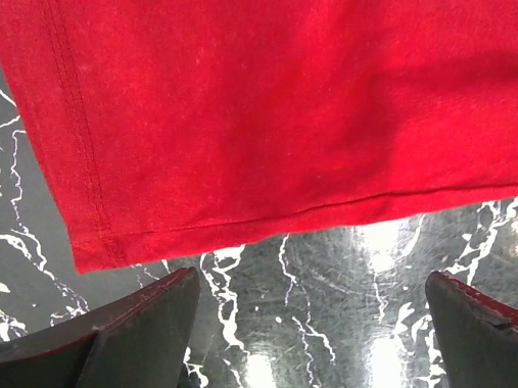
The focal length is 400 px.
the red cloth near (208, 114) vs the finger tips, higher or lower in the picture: higher
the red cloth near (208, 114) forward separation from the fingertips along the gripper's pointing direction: 83 mm
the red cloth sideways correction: 51 mm left
